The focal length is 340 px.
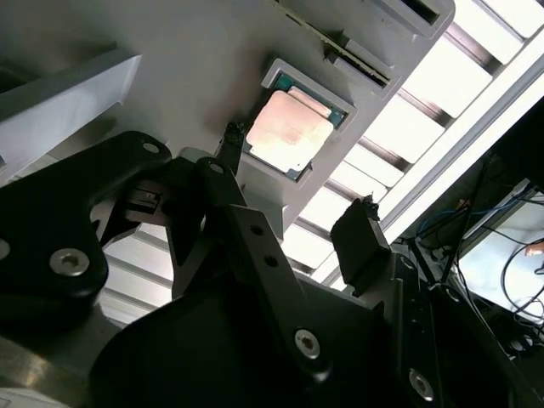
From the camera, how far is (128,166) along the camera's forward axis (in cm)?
9.3

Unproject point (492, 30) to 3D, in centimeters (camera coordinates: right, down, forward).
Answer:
(12.8, -10.0, 19.3)

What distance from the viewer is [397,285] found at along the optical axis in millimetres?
98

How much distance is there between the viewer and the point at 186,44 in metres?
0.191

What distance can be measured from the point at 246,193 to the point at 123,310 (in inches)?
7.41

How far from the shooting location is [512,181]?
1.129 m

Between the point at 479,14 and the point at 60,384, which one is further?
the point at 479,14

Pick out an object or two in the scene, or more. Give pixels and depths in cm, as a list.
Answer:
- grey tray [196, 68]: 19.8 cm
- cpu [289, 131]: 20.3 cm

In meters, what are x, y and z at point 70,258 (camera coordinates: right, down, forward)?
(-0.037, 0.011, 0.062)

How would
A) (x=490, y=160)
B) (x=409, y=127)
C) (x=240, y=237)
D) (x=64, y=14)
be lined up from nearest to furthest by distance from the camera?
(x=240, y=237), (x=64, y=14), (x=409, y=127), (x=490, y=160)

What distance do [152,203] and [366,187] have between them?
7.21 inches

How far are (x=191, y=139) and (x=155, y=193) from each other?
129mm

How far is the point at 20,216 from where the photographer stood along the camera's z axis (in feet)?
0.213

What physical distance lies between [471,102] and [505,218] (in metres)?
1.130

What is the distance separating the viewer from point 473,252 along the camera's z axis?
1209mm

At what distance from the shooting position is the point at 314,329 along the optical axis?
0.068 metres

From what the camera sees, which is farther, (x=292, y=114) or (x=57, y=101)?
(x=292, y=114)

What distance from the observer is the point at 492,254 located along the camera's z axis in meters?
1.217
